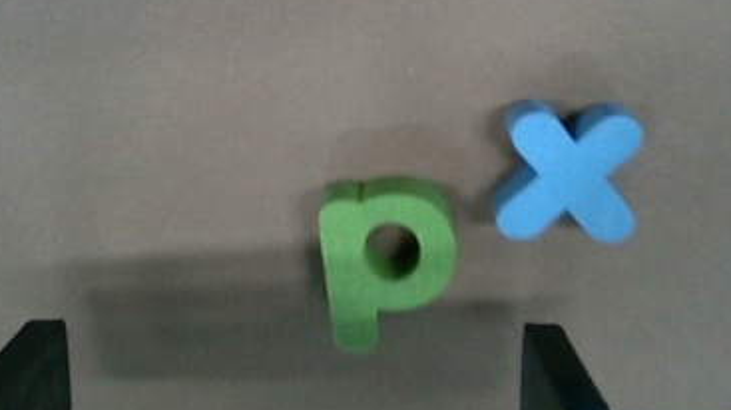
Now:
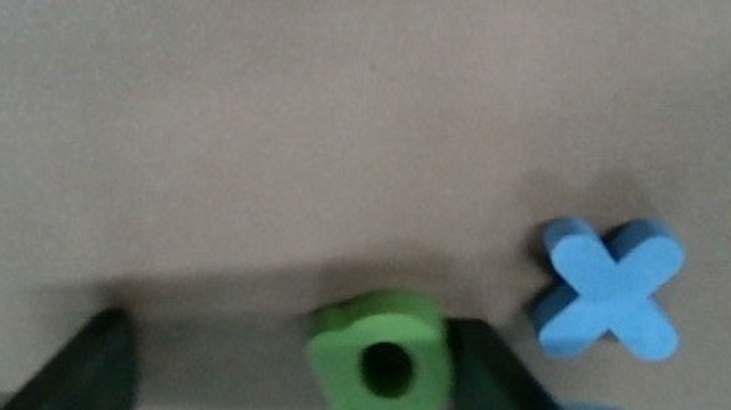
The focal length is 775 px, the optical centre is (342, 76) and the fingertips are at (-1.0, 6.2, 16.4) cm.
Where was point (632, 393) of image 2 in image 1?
[586, 276]
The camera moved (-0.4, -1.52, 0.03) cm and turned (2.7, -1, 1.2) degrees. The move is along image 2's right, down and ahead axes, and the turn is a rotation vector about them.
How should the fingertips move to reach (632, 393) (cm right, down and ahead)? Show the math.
In image 1: (586, 276)
Lens distortion: small
With the camera's turn undone = (586, 276) rotated by (-2.7, 1, -1.2) degrees = (609, 311)
Parallax in y = 311 − 393 = -82 px
Pixels from centre = 311 − 76 = 235 px
Depth = (focal length × move down − pixels from centre × move ahead) / parallax = (775 × (-1.52) − 235 × 0.03) / (-82) = (-1178 − 7.05) / (-82) = -1185.05 / (-82) = 14.5 cm
Right of the camera = (x − centre x) × depth / focal length = (632 − 342) × 14.5 / 775 = 5.4 cm
Down from the camera = (y − centre y) × depth / focal length = (393 − 76) × 14.5 / 775 = 5.9 cm
From the fingertips = (right, down, depth) − fingertips = (5.4, 5.9, 14.5) − (-1.0, 6.2, 16.4) = (6.4, -0.3, -1.9) cm
Is that point where the fingertips would close? no
